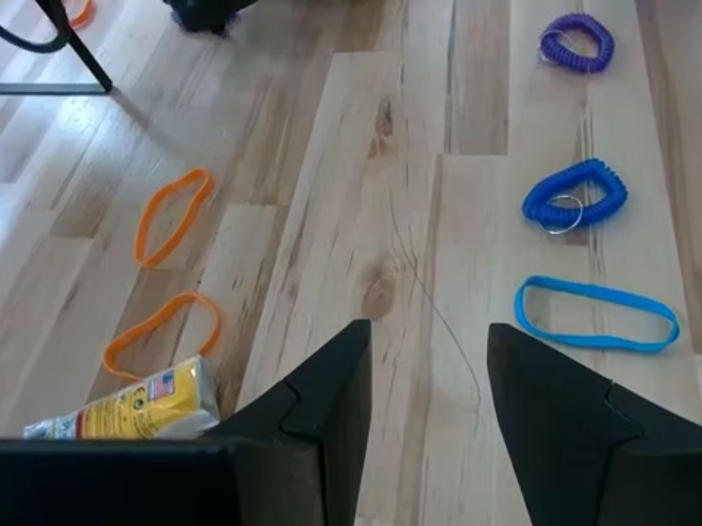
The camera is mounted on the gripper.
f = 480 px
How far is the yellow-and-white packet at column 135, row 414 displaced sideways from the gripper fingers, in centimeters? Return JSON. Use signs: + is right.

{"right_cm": -13.0}

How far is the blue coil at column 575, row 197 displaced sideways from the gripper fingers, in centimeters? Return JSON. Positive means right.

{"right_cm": 9.7}

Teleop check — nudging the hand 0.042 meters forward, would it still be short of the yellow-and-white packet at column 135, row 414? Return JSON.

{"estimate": true}

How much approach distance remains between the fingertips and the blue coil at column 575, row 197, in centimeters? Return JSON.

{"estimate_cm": 16.8}

